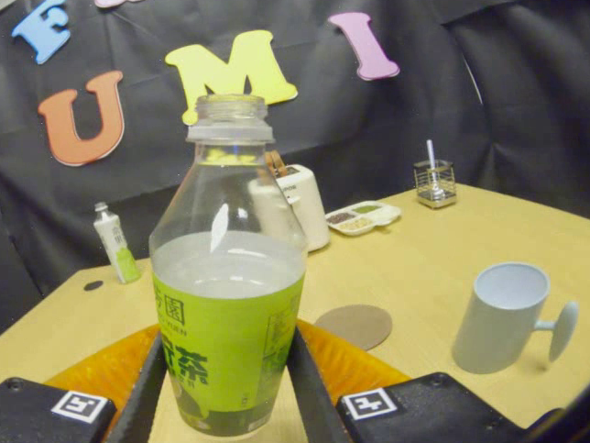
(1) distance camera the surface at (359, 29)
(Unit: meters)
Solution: ~0.758 meters
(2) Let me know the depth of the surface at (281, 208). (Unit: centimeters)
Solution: ~11.0 centimeters
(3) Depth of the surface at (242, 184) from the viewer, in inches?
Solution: ~4.0 inches
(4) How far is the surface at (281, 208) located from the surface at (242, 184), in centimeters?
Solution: ~1.8 centimeters
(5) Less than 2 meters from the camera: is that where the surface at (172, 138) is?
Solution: yes
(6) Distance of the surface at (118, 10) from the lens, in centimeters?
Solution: ~59.8 centimeters
